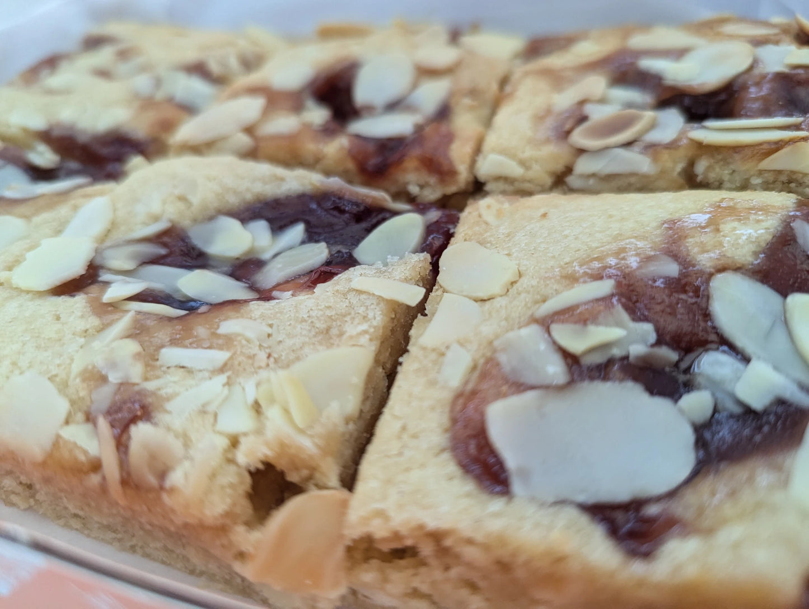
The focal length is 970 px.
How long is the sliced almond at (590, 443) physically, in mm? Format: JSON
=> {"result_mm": 20}
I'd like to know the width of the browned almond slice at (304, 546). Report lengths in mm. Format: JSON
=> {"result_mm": 9}
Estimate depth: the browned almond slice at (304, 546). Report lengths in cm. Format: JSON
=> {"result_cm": 9.6}
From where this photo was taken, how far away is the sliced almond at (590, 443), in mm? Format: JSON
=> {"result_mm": 92}
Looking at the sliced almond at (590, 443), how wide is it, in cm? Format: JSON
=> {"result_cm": 1.1}
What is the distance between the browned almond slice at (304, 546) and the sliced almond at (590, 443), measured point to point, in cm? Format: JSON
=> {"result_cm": 3.0}
